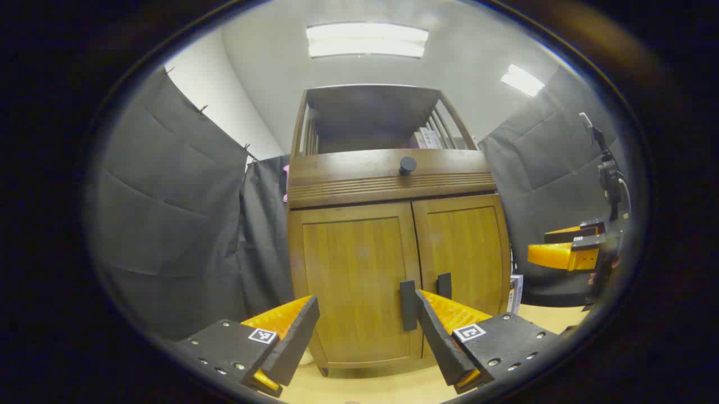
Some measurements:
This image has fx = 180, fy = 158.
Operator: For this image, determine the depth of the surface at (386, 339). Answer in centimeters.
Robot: 24.0
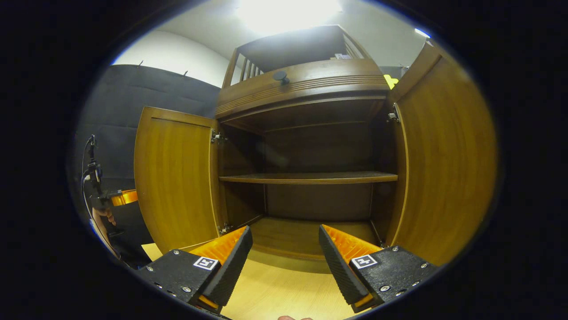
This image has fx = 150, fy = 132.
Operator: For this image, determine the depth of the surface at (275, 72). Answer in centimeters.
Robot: 36.9
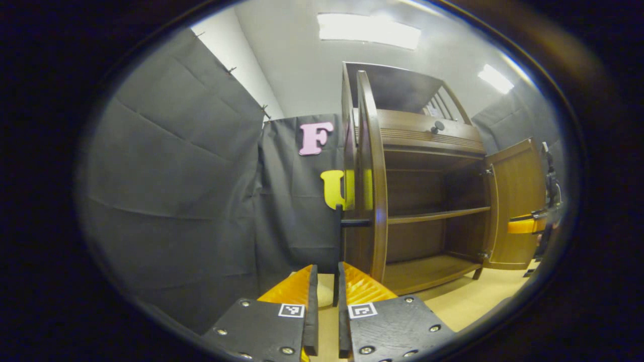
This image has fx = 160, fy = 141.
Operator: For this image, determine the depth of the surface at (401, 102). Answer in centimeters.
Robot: 26.2
